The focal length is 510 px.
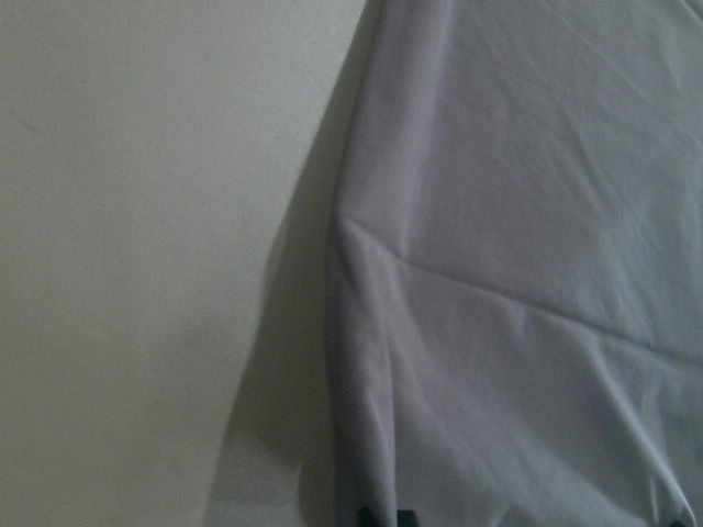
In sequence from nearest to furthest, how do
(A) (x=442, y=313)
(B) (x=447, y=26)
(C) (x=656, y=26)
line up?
(A) (x=442, y=313)
(B) (x=447, y=26)
(C) (x=656, y=26)

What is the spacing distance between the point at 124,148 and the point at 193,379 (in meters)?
0.076

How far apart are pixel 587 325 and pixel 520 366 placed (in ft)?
0.179

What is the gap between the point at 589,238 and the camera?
0.275 metres

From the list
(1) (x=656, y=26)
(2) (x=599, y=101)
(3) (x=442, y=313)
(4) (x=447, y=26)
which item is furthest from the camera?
(1) (x=656, y=26)

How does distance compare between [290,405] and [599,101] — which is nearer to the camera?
[290,405]

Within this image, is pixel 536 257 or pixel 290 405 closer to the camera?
pixel 290 405

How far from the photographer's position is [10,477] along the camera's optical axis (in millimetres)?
135

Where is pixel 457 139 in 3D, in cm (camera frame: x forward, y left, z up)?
(23.4, -4.8, 5.8)

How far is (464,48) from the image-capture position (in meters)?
0.244

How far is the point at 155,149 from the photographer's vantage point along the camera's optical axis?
0.543ft

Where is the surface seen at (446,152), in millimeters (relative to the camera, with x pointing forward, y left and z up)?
(230, -42, 51)

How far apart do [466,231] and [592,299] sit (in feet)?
0.300

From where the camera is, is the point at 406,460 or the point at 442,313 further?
the point at 442,313

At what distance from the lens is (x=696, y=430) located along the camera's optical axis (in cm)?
30.5

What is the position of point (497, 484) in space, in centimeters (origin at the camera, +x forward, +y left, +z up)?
(21.8, -6.2, -9.3)

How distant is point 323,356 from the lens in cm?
18.6

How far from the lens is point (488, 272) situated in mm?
233

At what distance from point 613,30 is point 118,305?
325 mm

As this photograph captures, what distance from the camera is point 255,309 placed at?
0.176 m

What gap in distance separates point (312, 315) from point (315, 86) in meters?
0.090

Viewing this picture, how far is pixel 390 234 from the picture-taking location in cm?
20.7

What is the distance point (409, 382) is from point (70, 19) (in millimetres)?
170
